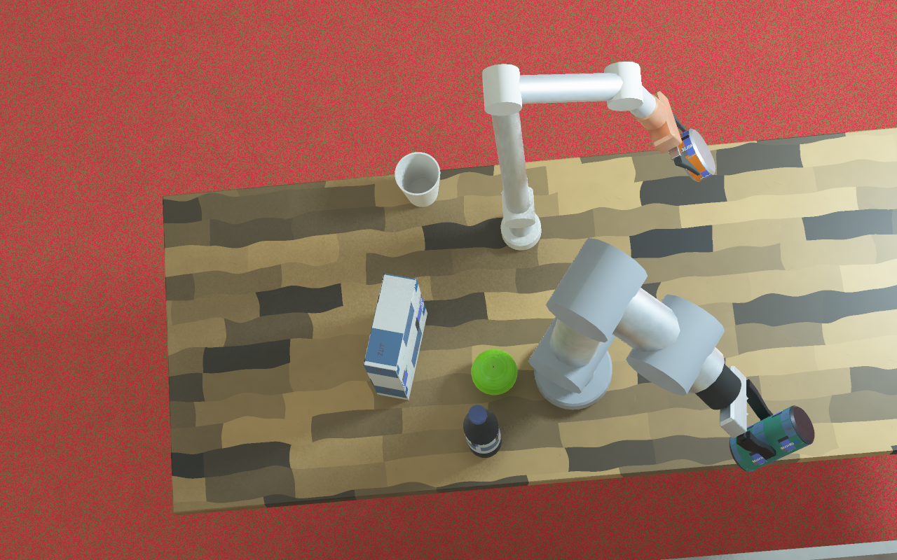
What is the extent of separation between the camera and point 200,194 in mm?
3612

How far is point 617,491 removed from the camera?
4.101 m

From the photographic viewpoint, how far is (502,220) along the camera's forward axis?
3522 mm

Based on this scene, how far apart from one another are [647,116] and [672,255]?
52.4cm

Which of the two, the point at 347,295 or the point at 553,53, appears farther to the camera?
the point at 553,53

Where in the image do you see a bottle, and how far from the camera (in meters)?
(482,432), 3.277 meters

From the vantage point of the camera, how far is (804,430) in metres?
3.020

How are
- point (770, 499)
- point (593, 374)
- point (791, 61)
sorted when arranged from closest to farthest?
point (593, 374), point (770, 499), point (791, 61)

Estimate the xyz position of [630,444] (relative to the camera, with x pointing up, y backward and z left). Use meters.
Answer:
(-0.291, -3.423, -0.321)

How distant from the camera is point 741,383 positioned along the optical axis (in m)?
3.034

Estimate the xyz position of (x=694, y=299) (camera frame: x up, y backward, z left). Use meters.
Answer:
(-0.035, -3.488, -0.441)

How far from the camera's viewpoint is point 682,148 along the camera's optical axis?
316.7cm

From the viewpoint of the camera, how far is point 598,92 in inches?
116.19

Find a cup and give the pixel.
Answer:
(418,178)

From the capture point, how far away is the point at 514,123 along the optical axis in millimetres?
2966

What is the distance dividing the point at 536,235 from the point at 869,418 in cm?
67.1

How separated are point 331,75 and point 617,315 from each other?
174.3cm

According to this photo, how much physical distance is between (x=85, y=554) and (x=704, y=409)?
57.63 inches

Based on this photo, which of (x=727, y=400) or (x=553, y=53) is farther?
(x=553, y=53)
